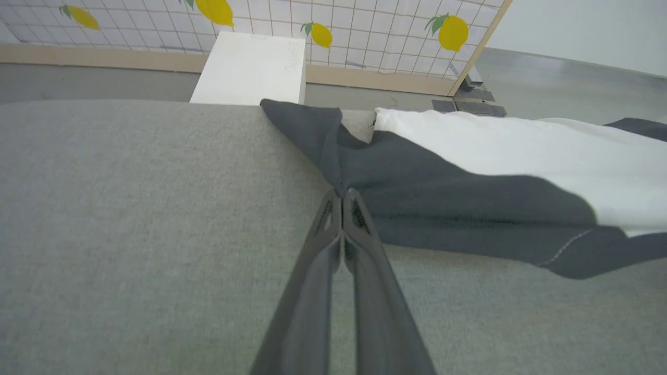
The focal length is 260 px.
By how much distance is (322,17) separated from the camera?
59.7cm

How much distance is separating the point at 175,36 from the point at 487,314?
2.689ft

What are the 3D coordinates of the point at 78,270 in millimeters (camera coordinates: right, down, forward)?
(-162, 59, 156)

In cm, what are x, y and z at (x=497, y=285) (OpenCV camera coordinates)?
(11.3, 7.3, 17.3)

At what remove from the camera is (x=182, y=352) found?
5.51 inches

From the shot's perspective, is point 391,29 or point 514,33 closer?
point 391,29

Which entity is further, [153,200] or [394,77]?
[394,77]

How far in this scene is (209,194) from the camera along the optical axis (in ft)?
0.623

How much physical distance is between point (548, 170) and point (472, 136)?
0.072m

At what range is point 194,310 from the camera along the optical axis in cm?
15.1

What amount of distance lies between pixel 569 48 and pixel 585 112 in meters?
0.232

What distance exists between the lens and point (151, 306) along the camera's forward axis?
0.491ft

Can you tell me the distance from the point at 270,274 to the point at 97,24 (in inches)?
32.52

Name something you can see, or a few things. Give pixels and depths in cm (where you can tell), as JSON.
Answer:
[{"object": "partition", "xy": [365, 36], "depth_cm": 63.3}, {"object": "box", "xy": [249, 68], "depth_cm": 57.3}, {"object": "garment", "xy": [469, 198]}, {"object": "table", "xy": [130, 218], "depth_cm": 17.5}]

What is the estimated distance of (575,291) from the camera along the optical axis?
6.93 inches

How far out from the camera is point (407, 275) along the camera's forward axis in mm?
171

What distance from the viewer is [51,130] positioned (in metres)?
0.210

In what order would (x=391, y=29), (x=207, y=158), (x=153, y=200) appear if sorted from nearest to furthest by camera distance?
1. (x=153, y=200)
2. (x=207, y=158)
3. (x=391, y=29)
